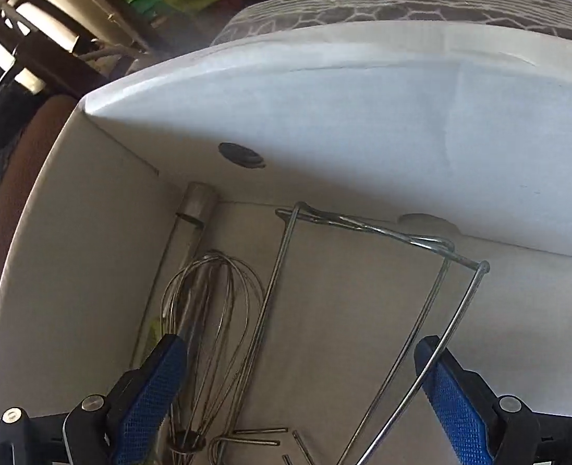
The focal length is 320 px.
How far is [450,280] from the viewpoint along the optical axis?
0.127 m

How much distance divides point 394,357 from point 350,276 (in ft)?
0.141

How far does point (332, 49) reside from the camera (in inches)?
2.88

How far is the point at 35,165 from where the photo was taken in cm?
51.1

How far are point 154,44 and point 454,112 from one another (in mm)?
1158

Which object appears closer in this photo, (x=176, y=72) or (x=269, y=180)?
(x=176, y=72)

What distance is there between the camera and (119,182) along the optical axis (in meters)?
0.166

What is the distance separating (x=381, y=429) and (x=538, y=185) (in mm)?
114

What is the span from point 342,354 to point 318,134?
9.5cm

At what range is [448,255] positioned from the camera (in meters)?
0.130

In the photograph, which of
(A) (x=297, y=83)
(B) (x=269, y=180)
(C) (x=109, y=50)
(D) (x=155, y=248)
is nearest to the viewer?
(A) (x=297, y=83)

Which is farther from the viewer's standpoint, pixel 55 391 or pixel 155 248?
pixel 155 248

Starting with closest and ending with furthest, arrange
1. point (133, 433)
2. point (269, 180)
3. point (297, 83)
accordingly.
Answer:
point (133, 433), point (297, 83), point (269, 180)

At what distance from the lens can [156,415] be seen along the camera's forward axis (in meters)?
0.083

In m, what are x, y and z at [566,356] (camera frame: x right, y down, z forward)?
(0.121, 0.052, 0.091)

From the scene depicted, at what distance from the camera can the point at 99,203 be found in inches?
6.15

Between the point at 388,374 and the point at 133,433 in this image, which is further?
the point at 388,374

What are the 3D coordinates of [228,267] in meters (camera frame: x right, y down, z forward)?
(-0.032, 0.019, 0.177)

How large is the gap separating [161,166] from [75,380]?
0.141 metres

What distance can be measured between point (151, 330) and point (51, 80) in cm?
67.8

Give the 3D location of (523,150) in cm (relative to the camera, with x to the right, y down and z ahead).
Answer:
(6.9, -2.5, 7.3)

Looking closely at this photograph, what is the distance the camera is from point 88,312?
0.512 ft

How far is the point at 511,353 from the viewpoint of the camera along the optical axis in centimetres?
10.5
